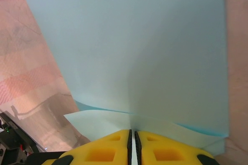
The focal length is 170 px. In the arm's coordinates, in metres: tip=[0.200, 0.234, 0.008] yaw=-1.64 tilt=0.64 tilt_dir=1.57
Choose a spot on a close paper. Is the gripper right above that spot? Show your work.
Close paper: pixel (138, 45)
Where the gripper would land: (135, 136)
Error right in the picture ~ 0.003 m
Error up in the picture ~ 0.053 m
Picture right, in the arm's axes = (cos(yaw), sin(yaw)) = (cos(-1.64), sin(-1.64)) = (-0.069, -0.998)
Picture up, in the arm's axes = (-sin(yaw), cos(yaw)) = (0.998, -0.069)
Move = error right * picture right + error up * picture up = 0.003 * (-0.069, -0.998) + 0.053 * (0.998, -0.069) = (0.053, -0.007) m
Goal = tip + move = (0.200, 0.234) + (0.053, -0.007) = (0.253, 0.227) m
Length of the move = sqrt(0.053**2 + (-0.007)**2) = 0.053 m
Lined up (within 0.02 m)? 0.053 >= 0.02, so no
